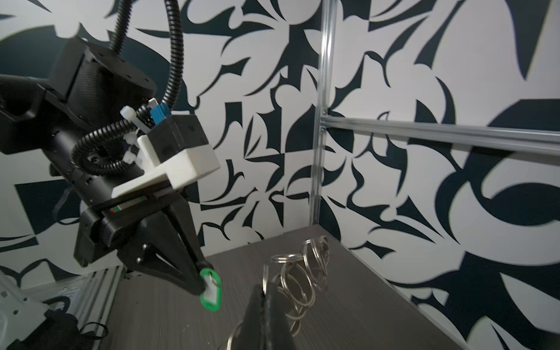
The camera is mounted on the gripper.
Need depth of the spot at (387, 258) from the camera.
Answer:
The camera is 63.1 cm from the spot at (387, 258).
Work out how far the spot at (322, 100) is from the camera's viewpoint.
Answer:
Depth: 76.9 cm.
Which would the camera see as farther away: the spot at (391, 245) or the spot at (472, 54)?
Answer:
The spot at (391, 245) is more distant.
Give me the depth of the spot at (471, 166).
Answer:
The spot at (471, 166) sits about 43.9 cm away.
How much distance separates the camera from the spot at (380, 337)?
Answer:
That's 45.7 cm.
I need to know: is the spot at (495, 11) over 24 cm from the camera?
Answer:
yes
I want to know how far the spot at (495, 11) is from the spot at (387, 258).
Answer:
It comes to 55.8 cm.
